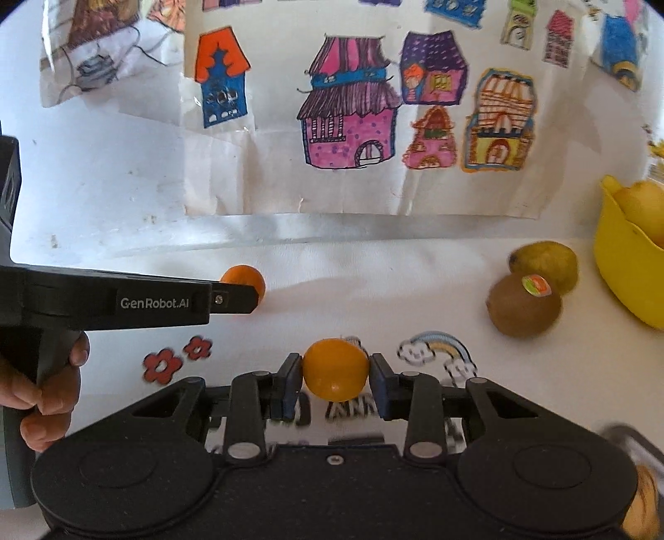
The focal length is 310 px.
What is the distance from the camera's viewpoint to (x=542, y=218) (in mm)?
304

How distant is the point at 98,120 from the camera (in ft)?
0.584

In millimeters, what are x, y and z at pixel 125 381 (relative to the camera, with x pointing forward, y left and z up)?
(173, 147, -66)

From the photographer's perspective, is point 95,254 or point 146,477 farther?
point 95,254

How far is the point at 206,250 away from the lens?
27.4cm

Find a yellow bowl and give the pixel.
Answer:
[622,274]

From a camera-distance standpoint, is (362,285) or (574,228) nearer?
(362,285)

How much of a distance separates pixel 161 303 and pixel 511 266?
26.3 centimetres

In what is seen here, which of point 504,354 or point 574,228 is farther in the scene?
point 574,228

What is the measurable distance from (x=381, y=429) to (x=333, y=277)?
131 millimetres

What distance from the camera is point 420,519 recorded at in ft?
0.124

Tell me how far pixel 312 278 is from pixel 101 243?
9.17 inches

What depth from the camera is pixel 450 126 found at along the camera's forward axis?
0.719 ft

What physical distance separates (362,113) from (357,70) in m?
0.035

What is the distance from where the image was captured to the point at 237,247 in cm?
27.9

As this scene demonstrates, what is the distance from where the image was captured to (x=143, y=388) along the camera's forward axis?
17.2 centimetres

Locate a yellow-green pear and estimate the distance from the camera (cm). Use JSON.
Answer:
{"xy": [548, 261], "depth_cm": 21.6}

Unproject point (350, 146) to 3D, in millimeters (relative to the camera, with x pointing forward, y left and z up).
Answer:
(229, -12, 111)

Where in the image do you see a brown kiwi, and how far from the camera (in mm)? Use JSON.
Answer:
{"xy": [523, 306], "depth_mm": 188}

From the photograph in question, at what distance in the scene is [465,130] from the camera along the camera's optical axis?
0.730 feet
